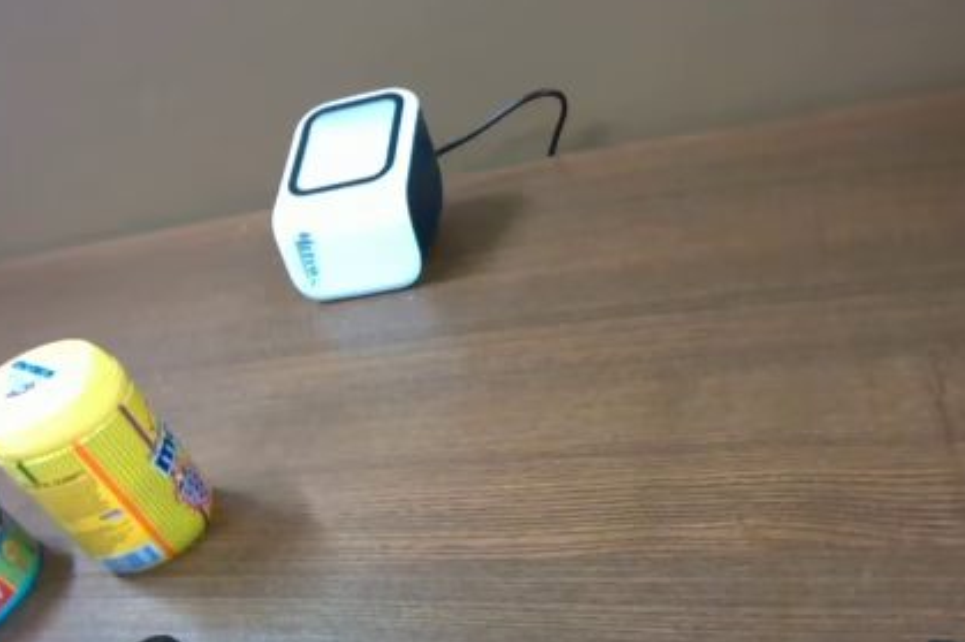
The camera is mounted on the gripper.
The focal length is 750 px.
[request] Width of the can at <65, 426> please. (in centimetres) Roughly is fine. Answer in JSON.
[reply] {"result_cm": 6}
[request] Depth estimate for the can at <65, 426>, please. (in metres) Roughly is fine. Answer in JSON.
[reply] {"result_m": 0.28}
